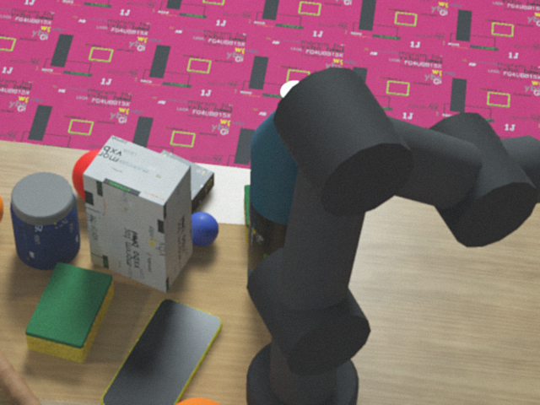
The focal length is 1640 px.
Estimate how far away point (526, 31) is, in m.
3.264
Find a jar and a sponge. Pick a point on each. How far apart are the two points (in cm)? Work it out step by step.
Jar: at (45, 220), depth ~ 180.8 cm
Sponge: at (70, 312), depth ~ 180.0 cm
Difference across the image ~ 10.5 cm
Depth difference = 180.8 - 180.0 = 0.8 cm
Total distance = sqrt(difference across the image**2 + depth difference**2) = sqrt(10.5**2 + 0.8**2) = 10.5 cm
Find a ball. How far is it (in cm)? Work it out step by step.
Pixel: (204, 229)
Opposite edges: (205, 213), (205, 245)
Span in the image = 245 - 213 = 32 px
True span ~ 3.8 cm
Distance from the camera = focal length * true span / span in the image = 1640 * 3.8 / 32 = 194.8 cm
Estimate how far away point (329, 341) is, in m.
1.618
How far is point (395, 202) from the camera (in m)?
1.957
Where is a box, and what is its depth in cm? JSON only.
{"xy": [138, 213], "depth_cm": 177.3}
